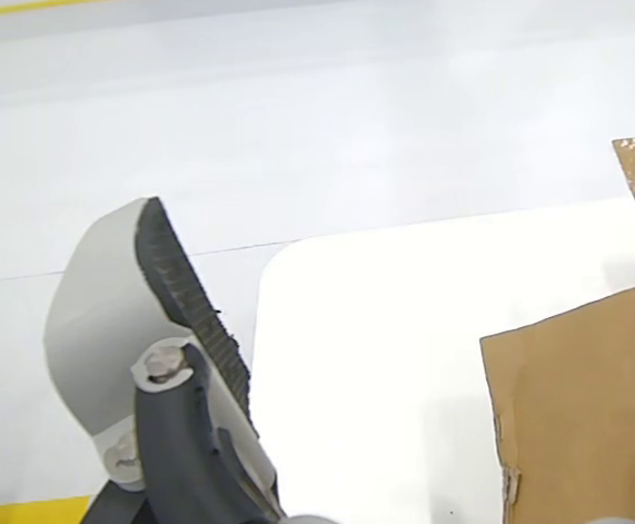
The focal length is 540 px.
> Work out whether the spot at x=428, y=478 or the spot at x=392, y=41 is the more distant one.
the spot at x=392, y=41
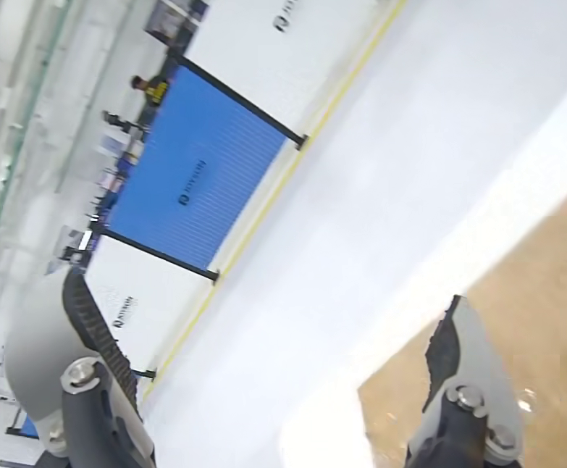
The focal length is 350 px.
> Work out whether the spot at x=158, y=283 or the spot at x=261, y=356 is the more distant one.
the spot at x=158, y=283
